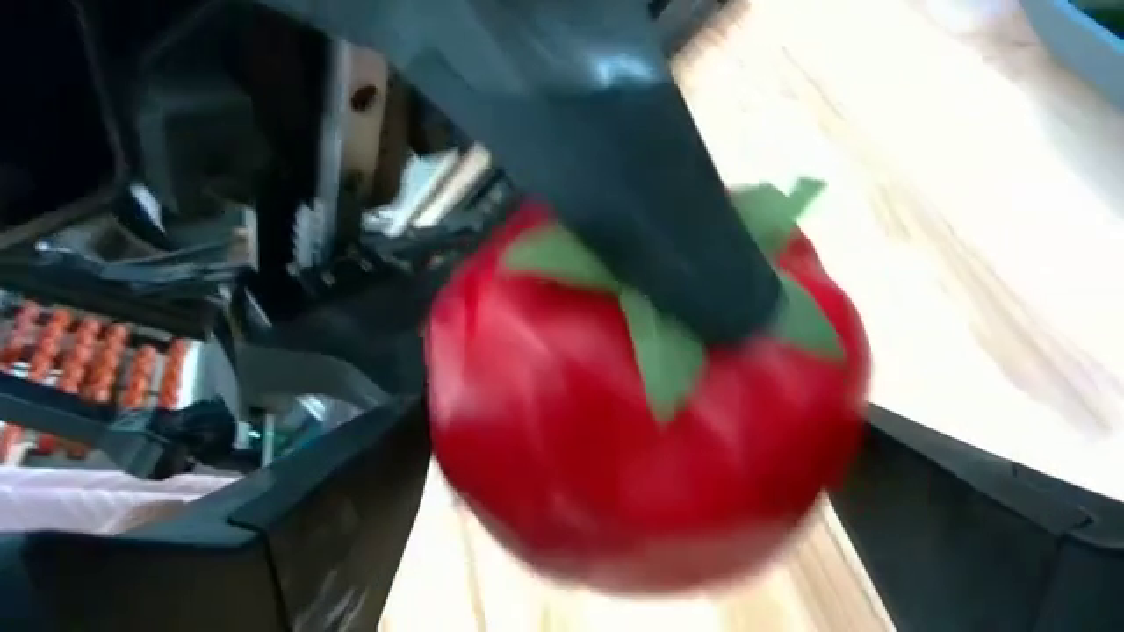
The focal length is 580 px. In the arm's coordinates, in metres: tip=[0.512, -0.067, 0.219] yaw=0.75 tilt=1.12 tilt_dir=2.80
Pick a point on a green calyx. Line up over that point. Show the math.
Green calyx: pixel (548, 255)
Spot straight below the gripper: (944, 556)
Gap right in the picture ≈ 0.021 m (as if seen from straight overhead; perspective puts the point's pixel left of the landing spot)
Gap up in the picture ≈ 0.004 m
Picture right, in the arm's axes = (cos(yaw), sin(yaw)) = (cos(0.75), sin(0.75)) = (0.732, 0.682)
Picture up, in the arm's axes = (-sin(yaw), cos(yaw)) = (-0.682, 0.732)
Move = gap right × picture right + gap up × picture up = 0.021 × (0.732, 0.682) + 0.004 × (-0.682, 0.732) = (0.013, 0.017) m
Target = tip + move = (0.512, -0.067) + (0.013, 0.017) = (0.525, -0.050) m
Length of the move = √(0.013² + 0.017²) = 0.021 m
Lined up to begin with (within 0.02 m)? 0.021 ≥ 0.02, so no
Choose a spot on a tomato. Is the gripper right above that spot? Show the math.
Tomato: pixel (641, 450)
Spot straight below the gripper: (944, 556)
Gap right in the picture ≈ 0.022 m (as if seen from straight overhead; perspective puts the point's pixel left of the landing spot)
Gap up in the picture ≈ -0.019 m (as if seen from straight overhead; perspective puts the point's pixel above the landing spot)
Picture right, in the arm's axes = (cos(yaw), sin(yaw)) = (cos(0.75), sin(0.75)) = (0.732, 0.682)
Picture up, in the arm's axes = (-sin(yaw), cos(yaw)) = (-0.682, 0.732)
Move = gap right × picture right + gap up × picture up = 0.022 × (0.732, 0.682) + (-0.019) × (-0.682, 0.732) = (0.029, 0.001) m
Target = tip + move = (0.512, -0.067) + (0.029, 0.001) = (0.541, -0.066) m
Length of the move = √(0.029² + 0.001²) = 0.029 m
Lined up (within 0.02 m)? 0.029 ≥ 0.02, so no
